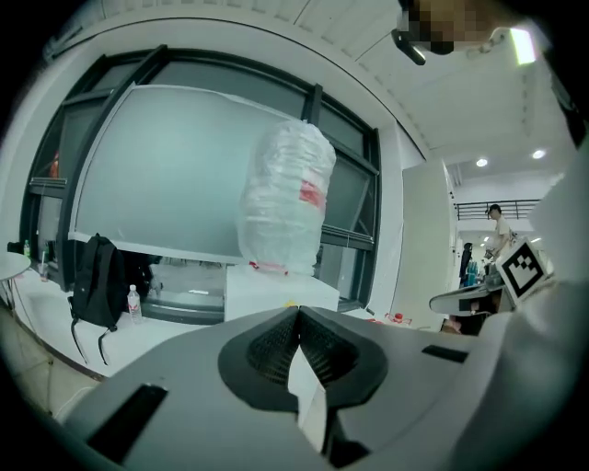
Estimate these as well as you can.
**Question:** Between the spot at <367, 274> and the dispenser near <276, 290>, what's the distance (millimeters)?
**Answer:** 1337

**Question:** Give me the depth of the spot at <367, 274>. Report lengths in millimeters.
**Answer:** 1333

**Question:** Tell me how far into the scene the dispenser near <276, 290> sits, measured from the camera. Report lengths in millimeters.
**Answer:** 297

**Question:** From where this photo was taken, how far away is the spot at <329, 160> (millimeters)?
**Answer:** 384

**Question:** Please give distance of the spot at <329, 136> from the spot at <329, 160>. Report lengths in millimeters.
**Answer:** 950

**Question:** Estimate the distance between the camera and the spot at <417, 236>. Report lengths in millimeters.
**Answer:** 959

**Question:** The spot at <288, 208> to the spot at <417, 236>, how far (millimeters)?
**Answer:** 1223

